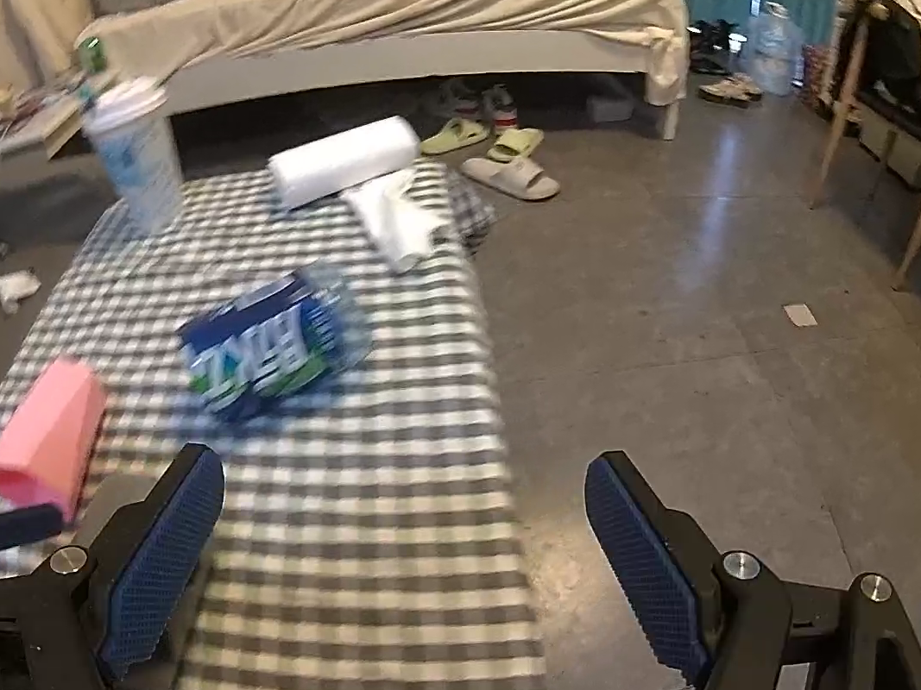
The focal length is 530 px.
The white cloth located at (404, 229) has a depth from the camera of 0.423 m.
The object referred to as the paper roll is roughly 0.147 m long.
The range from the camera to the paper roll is 0.489 m.
